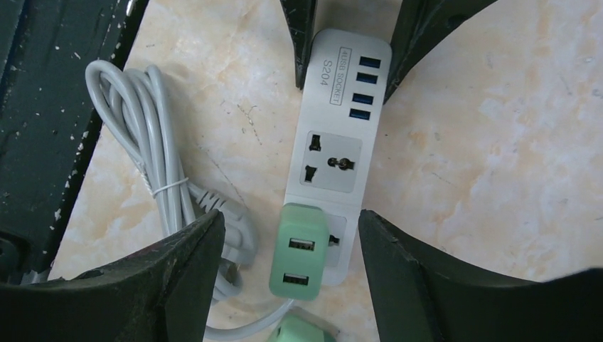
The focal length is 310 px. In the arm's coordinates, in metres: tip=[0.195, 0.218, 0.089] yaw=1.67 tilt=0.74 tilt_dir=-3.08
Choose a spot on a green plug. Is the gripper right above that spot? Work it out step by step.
Green plug: pixel (302, 238)
Where the gripper would land: (293, 209)
Offset right in the image ≈ 0.004 m
Offset up in the image ≈ -0.010 m
Image right, in the arm's axes = (cos(yaw), sin(yaw)) = (cos(1.67), sin(1.67)) = (-0.099, 0.995)
Image up, in the arm's axes = (-sin(yaw), cos(yaw)) = (-0.995, -0.099)
Move = offset right × image right + offset up × image up = 0.004 × (-0.099, 0.995) + (-0.010) × (-0.995, -0.099) = (0.010, 0.005) m
Goal = tip + move = (0.195, 0.218) + (0.010, 0.005) = (0.205, 0.223) m
Distance to move = √(0.010² + 0.005²) = 0.011 m
Lined up (within 0.02 m)? 0.011 < 0.02, so yes
